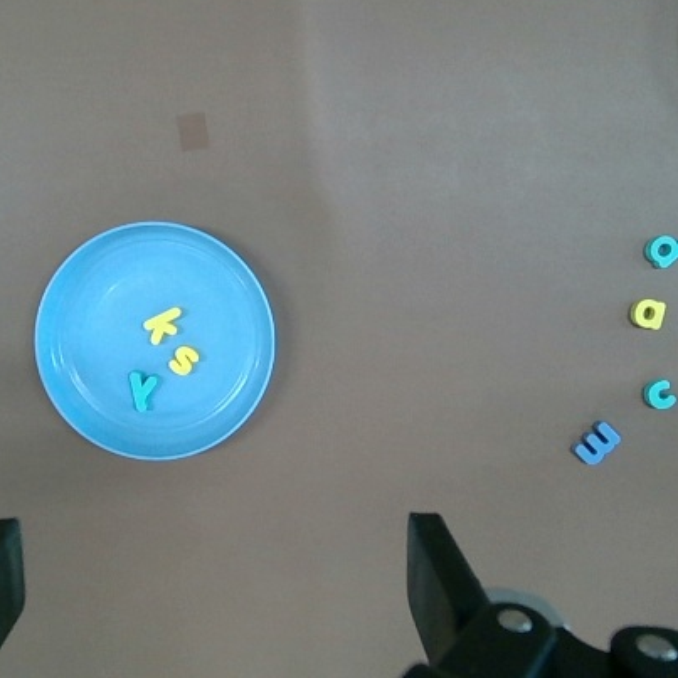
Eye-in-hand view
How far does the blue plate @ <95, 315> sit from the gripper fingertips? ~16.2 in.
